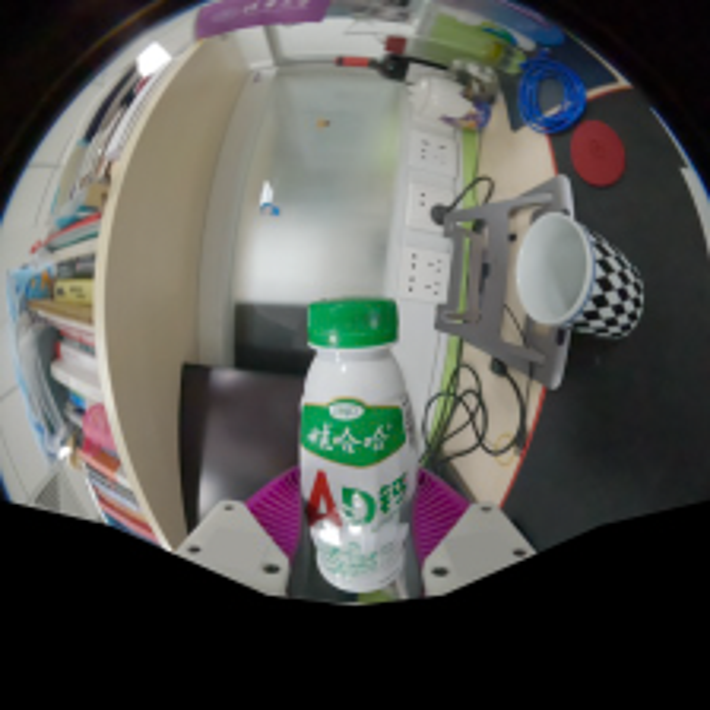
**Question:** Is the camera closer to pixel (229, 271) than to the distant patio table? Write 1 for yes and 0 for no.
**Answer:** I don't see a distant patio table.

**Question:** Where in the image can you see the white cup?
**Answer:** (559, 274)

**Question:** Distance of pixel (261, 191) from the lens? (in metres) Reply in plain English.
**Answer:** Close to 0.407 m.

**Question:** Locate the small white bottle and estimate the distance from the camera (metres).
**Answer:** (353, 429), 0.094 m

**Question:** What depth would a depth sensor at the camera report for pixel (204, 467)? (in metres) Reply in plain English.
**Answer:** 0.377 m, roughly.

